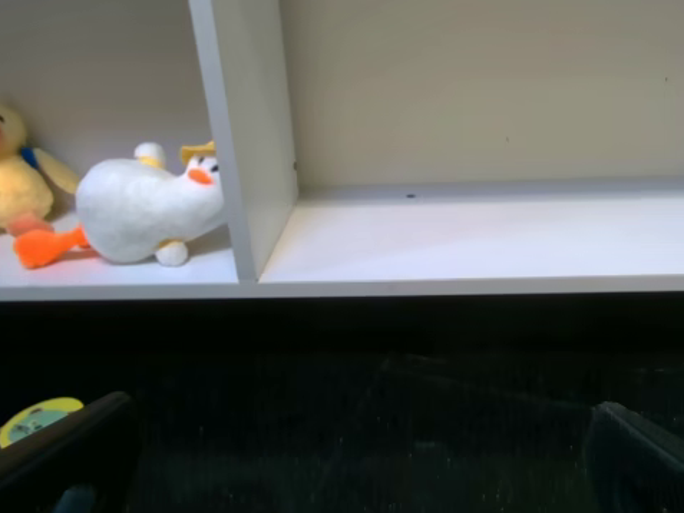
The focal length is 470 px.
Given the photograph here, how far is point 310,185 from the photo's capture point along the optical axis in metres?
0.482

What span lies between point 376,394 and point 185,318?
0.182m

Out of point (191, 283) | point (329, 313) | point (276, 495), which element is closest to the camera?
point (276, 495)

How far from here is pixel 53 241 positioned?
13.88 inches

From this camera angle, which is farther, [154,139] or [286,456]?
[154,139]

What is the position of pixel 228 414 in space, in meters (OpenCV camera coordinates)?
(-0.077, 0.108, 0.322)

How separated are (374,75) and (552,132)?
0.597 feet

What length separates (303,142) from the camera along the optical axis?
0.463 meters

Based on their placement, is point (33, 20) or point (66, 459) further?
point (33, 20)

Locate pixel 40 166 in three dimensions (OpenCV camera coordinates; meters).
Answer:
(-0.270, -0.080, 0.432)

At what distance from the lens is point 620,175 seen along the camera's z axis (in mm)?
460

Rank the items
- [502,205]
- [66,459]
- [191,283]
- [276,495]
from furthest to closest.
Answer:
[502,205], [191,283], [276,495], [66,459]

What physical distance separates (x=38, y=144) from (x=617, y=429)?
0.536 m

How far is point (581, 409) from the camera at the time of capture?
0.972ft

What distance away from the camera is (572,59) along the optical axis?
41.8 centimetres

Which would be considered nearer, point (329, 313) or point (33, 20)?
point (329, 313)

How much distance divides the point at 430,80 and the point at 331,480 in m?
0.347

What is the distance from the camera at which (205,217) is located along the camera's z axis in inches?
13.39

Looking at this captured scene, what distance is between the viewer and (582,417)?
0.290 metres

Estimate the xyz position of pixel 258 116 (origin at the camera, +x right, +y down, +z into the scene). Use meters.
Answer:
(-0.060, -0.101, 0.343)

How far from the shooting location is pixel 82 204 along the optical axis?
341 millimetres

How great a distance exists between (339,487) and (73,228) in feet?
0.926

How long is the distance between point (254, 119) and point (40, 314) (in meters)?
0.294
